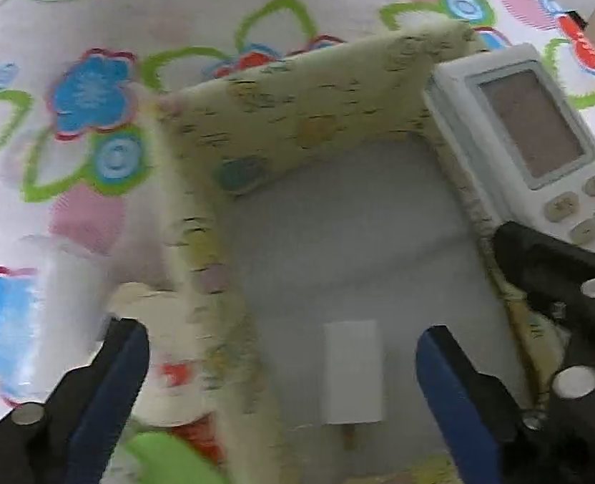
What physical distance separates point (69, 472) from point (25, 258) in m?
0.23

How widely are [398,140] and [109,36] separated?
236 mm

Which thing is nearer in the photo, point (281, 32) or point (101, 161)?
point (101, 161)

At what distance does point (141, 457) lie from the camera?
21.1 centimetres

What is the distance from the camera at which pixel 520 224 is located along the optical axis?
0.11m

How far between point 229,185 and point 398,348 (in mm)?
124

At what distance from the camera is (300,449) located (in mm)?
218

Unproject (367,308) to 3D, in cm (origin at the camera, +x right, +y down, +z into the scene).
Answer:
(3.8, 3.5, 23.1)

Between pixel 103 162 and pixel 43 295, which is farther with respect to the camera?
pixel 103 162

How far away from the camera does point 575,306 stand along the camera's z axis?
7.6cm

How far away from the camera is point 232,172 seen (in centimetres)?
21.7

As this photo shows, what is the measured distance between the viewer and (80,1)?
1.024 feet

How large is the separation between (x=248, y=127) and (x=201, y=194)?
36 mm

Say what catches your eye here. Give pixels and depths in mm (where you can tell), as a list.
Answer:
- yellow fabric bin (311, 83): 174 mm
- white charger (352, 371)

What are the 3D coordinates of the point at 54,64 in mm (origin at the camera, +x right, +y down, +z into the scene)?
(-195, -140, 293)

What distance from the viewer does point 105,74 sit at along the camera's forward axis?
0.939 feet

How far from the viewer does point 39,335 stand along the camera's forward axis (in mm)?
185

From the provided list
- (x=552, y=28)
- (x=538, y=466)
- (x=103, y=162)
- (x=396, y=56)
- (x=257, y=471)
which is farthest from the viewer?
(x=552, y=28)
